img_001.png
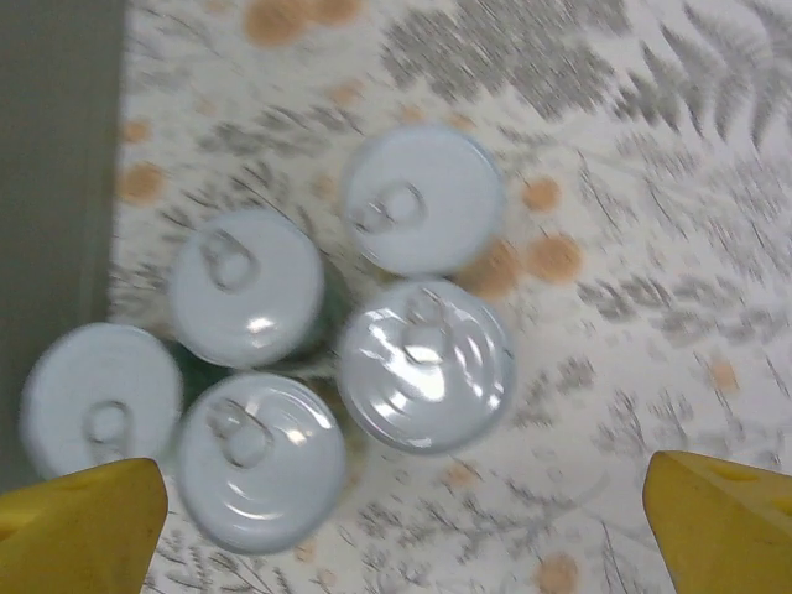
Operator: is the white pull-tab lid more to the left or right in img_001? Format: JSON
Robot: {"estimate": "left"}
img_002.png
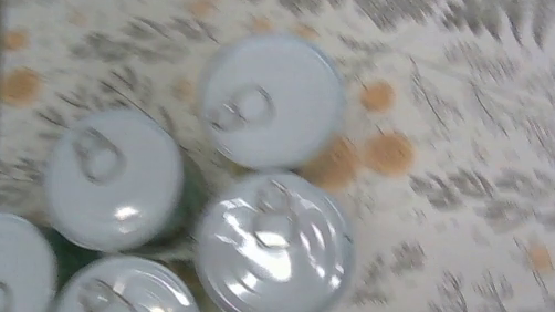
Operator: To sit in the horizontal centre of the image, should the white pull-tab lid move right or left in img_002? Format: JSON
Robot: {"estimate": "right"}
